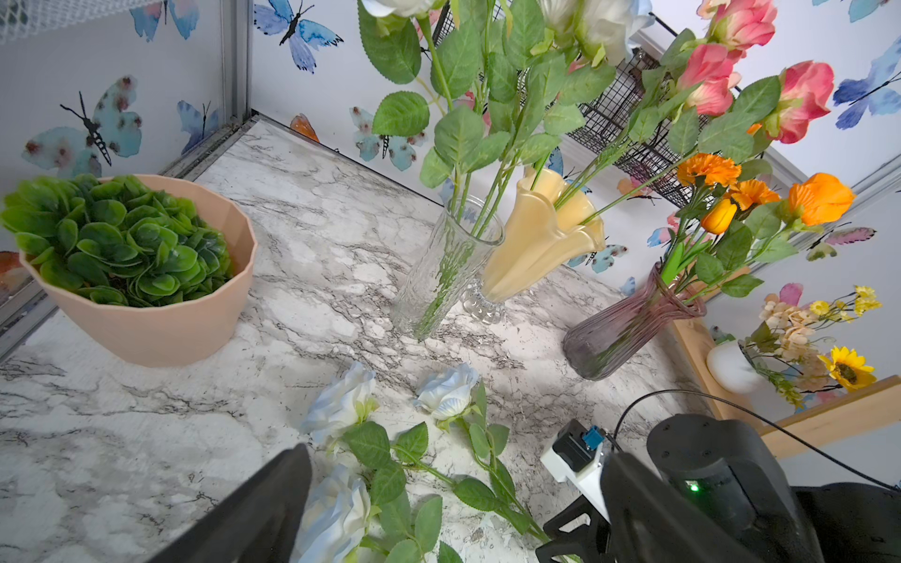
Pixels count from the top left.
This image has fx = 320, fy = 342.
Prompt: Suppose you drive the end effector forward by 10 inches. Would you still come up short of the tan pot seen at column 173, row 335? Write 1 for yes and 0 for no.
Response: 0

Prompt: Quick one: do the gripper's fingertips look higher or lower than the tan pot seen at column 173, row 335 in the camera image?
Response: lower

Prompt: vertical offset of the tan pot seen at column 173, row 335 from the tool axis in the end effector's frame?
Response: down 2.5 inches

